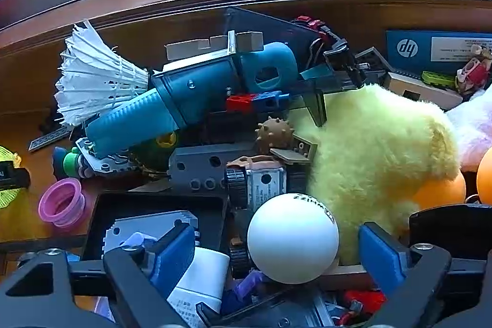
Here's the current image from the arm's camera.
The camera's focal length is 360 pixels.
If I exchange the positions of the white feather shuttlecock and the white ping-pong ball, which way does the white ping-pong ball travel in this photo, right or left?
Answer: left
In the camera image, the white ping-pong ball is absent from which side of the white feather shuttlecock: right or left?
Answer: left
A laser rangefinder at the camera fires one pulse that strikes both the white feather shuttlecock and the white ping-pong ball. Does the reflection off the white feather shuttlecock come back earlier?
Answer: no
